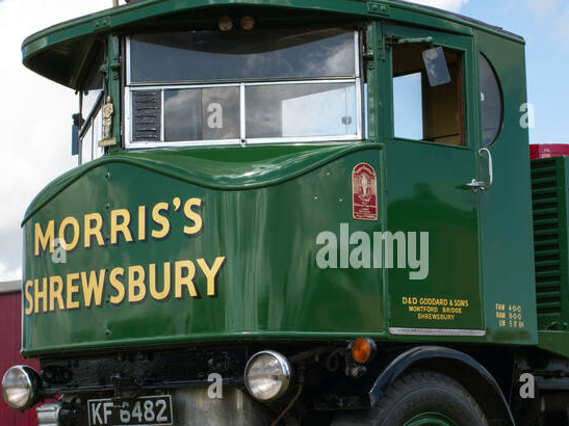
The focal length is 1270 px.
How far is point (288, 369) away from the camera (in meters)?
6.34

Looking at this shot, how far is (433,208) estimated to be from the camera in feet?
23.2

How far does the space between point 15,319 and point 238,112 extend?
16073 mm

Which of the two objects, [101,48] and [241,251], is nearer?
[241,251]

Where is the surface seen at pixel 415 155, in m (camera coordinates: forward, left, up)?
(7.08, -0.73, 0.32)

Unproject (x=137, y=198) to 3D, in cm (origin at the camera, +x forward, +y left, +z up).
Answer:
(687, 78, 7)

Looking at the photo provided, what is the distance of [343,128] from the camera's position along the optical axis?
23.0 feet

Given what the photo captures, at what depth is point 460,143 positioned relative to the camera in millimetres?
7441

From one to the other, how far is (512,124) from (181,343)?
258cm

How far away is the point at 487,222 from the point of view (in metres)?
7.39

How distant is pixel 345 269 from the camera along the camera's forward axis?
666 cm

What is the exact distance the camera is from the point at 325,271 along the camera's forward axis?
6.61 m

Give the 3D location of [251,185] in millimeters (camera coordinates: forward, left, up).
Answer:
(6545, 169, 140)

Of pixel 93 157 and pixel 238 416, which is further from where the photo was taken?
pixel 93 157

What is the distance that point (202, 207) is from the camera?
21.7ft

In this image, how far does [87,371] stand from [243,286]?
145 cm

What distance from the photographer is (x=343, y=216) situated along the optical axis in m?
6.70

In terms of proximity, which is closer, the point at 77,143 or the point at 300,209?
the point at 300,209

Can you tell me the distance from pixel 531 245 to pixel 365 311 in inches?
61.5

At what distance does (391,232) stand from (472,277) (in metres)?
0.68

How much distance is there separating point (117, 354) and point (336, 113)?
1825mm
